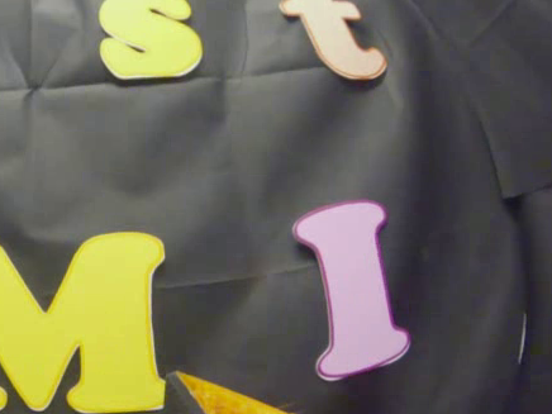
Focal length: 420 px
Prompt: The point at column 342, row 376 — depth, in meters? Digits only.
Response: 0.571

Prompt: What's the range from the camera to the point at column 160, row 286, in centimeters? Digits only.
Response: 53.7

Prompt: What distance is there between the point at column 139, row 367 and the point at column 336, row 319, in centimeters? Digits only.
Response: 29.4

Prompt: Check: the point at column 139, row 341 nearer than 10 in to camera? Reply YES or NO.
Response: NO

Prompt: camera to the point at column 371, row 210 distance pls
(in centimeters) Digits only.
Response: 66.4

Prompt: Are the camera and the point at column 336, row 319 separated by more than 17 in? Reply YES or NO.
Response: YES

